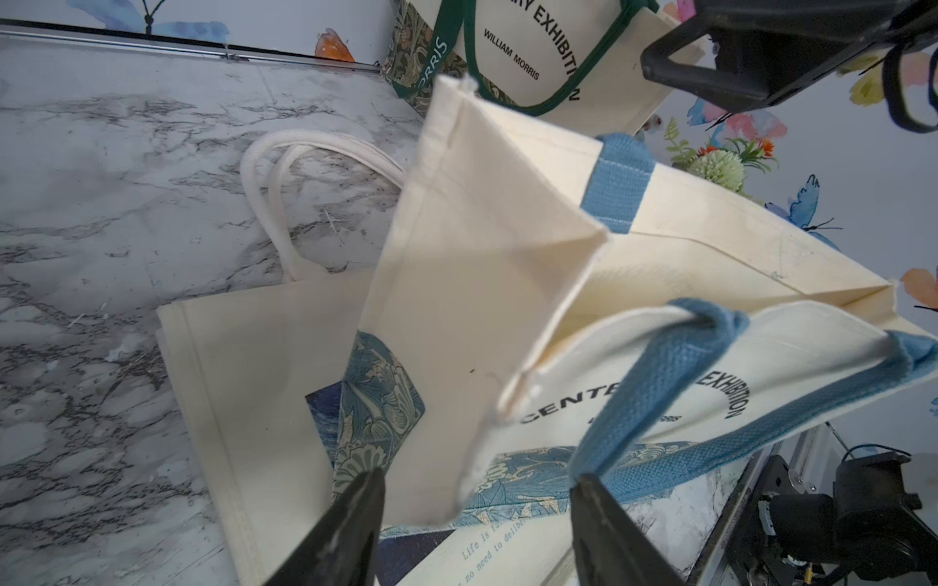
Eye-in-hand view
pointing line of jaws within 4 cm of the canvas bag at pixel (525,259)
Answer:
no
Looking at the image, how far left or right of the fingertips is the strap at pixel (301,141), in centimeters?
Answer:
Around 19.6 cm left.
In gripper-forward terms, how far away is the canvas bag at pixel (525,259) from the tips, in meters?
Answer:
That'd be 0.009 m.
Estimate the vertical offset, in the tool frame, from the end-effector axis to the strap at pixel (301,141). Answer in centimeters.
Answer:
Move the gripper 6.9 cm up.
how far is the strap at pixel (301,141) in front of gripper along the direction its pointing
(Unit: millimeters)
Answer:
346 mm in the pointing direction.
